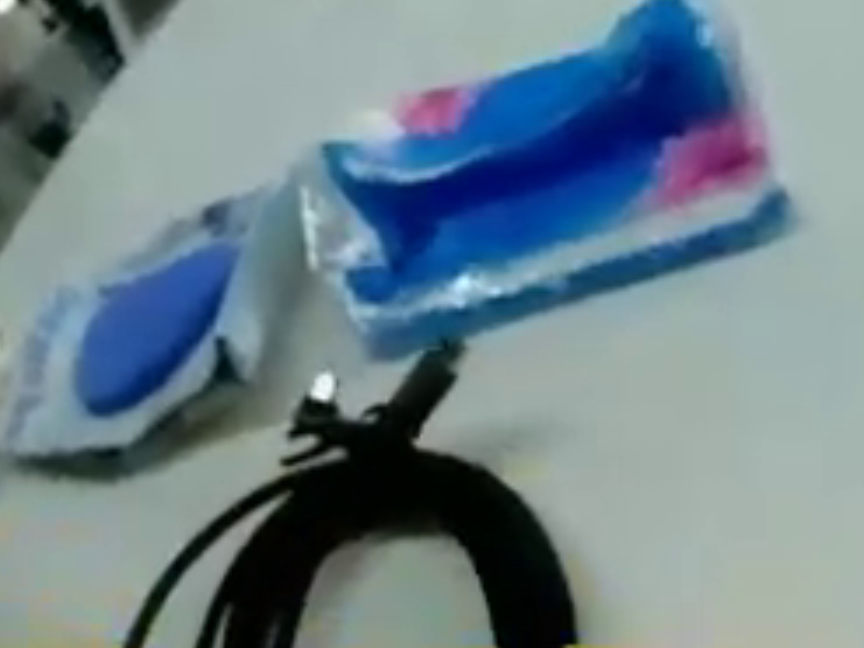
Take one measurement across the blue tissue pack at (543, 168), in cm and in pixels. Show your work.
Real size ≈ 13.2 cm
Edge pixels: (310, 247), (749, 100)
Size in pixels = √((749 - 310)² + (247 - 100)²) = 463 px
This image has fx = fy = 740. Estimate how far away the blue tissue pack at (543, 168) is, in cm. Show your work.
Depth = focal length × real size / size in pixels = 740 × 13.2 / 463 = 21.1 cm
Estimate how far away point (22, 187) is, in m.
3.425
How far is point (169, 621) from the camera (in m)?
0.185
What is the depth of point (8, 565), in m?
0.257
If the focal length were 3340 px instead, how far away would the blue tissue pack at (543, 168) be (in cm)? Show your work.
Depth = focal length × real size / size in pixels = 3340 × 13.2 / 463 = 95.2 cm
